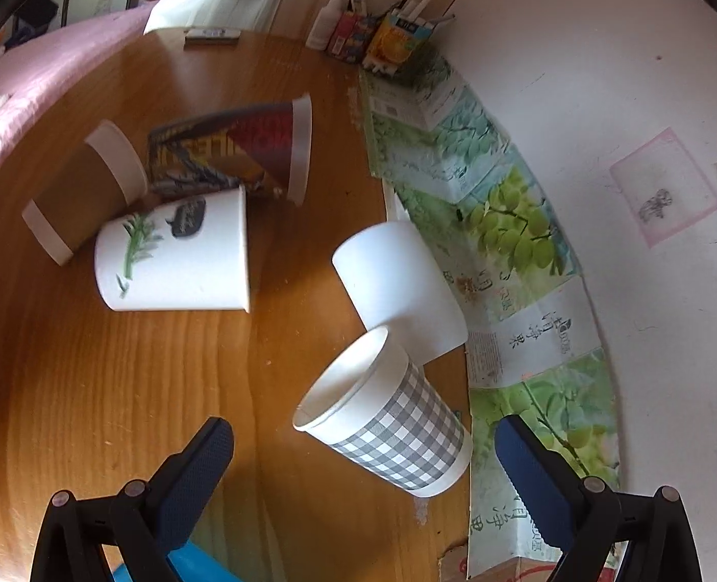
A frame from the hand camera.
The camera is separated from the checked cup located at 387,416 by 13 centimeters.
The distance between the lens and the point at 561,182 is 21 centimeters.
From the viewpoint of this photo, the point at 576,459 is 16 centimeters away.
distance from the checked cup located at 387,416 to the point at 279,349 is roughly 9 centimeters
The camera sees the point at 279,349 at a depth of 19 centimeters.
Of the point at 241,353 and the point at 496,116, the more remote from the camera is the point at 496,116.
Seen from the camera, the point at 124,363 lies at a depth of 15 centimeters.
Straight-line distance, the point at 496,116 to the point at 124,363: 40 centimeters.
